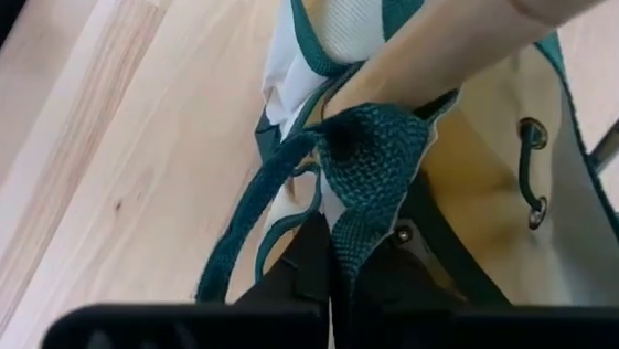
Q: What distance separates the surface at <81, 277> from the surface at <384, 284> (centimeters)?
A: 22.0cm.
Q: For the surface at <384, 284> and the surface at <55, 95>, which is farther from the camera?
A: The surface at <55, 95>.
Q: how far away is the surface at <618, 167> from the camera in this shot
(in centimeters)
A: 21.8cm.
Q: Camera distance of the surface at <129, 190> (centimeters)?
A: 21.9cm.
